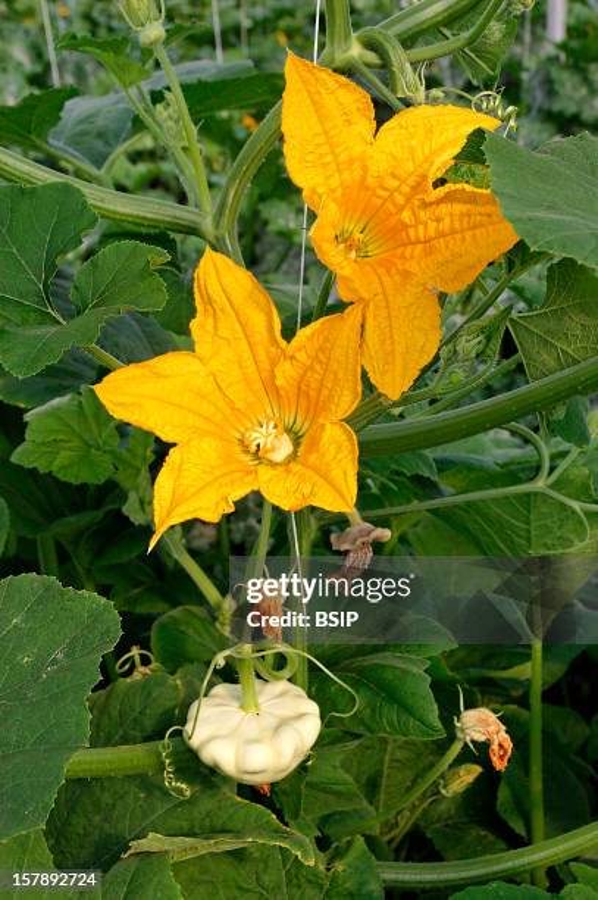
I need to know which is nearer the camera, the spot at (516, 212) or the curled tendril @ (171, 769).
The spot at (516, 212)

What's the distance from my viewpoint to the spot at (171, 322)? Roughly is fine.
Roughly 127 centimetres

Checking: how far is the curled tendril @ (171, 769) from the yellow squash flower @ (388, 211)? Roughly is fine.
Roughly 31 centimetres

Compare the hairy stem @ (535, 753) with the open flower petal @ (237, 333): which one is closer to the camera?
The open flower petal

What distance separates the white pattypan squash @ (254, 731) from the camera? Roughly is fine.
Roughly 100 centimetres

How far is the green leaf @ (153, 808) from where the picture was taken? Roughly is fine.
Roughly 106 centimetres

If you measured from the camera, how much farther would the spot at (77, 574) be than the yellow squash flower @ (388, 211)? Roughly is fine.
Roughly 40 centimetres

